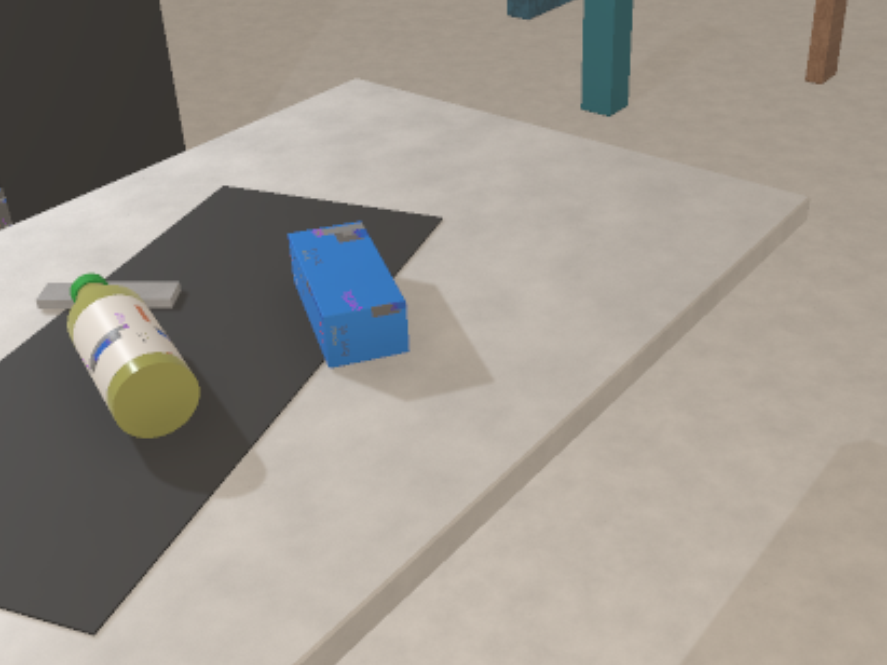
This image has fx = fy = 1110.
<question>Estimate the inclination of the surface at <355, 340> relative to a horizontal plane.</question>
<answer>about 90 degrees</answer>
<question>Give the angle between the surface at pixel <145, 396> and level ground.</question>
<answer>about 90 degrees</answer>
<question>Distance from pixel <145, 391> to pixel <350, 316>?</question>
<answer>about 6in</answer>
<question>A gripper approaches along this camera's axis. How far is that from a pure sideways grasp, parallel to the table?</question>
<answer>about 33 degrees</answer>
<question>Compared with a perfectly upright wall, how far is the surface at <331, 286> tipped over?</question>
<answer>about 90 degrees</answer>
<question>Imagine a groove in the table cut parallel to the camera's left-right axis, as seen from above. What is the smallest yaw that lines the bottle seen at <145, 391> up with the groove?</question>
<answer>about 60 degrees</answer>
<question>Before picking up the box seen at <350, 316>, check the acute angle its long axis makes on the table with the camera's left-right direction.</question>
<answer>about 73 degrees</answer>
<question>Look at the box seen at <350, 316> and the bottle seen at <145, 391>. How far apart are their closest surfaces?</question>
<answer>about 4in</answer>
